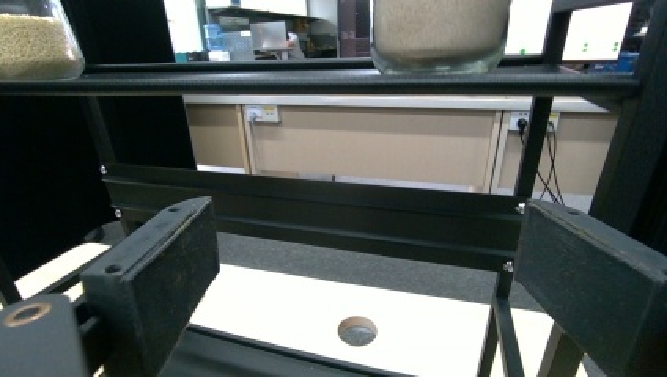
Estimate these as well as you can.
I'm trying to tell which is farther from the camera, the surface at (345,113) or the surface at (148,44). the surface at (345,113)
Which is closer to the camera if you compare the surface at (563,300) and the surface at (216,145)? the surface at (563,300)
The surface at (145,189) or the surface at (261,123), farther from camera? the surface at (261,123)
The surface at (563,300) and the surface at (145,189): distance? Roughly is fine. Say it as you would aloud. one foot
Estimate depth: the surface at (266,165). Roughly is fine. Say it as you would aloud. six feet
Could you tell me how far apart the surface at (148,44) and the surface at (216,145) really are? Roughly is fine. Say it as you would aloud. two feet
